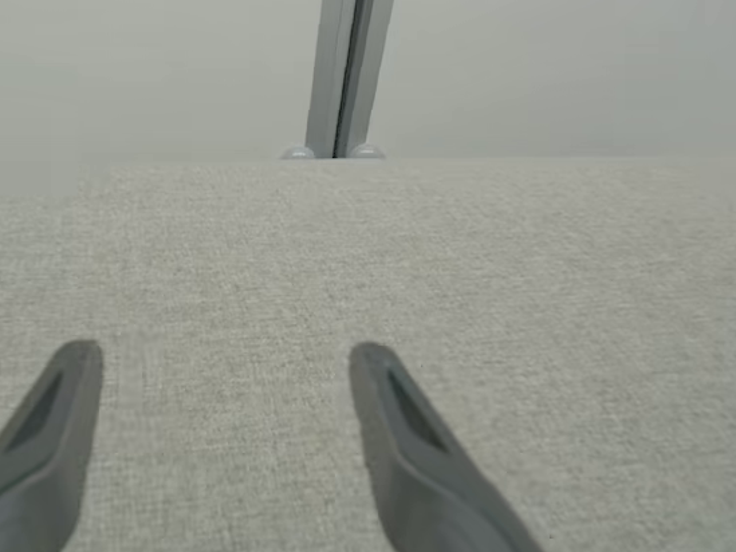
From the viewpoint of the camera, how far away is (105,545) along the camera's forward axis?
13.9 centimetres

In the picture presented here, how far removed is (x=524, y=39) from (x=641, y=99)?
0.158m

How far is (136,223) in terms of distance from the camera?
0.873ft

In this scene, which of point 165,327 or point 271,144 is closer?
point 165,327

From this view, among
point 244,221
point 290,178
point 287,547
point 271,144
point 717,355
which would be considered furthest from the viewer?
point 271,144

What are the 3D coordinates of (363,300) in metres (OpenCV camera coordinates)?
(-0.002, 0.009, 0.233)

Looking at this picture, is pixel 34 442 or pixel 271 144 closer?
pixel 34 442

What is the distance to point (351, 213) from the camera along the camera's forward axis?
292 mm

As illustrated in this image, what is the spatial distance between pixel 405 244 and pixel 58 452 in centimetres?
20.8

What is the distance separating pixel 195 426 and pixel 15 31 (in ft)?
1.597

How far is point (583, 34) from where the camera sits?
680 millimetres

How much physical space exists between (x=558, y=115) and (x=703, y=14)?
0.511 ft

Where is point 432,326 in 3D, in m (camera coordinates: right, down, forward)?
(0.021, 0.017, 0.226)

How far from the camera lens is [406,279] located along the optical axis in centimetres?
25.0

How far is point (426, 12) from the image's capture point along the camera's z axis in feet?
2.046

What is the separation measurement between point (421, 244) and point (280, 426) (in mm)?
119

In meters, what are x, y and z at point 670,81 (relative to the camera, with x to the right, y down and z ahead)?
(0.302, -0.197, 0.737)

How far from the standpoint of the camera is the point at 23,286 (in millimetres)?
212

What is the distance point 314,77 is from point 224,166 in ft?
1.054

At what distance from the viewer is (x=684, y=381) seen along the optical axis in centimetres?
22.4

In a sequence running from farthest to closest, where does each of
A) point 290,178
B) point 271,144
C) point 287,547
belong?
point 271,144 → point 290,178 → point 287,547

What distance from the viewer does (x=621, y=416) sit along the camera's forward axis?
0.205m

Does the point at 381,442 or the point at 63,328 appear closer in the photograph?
the point at 381,442
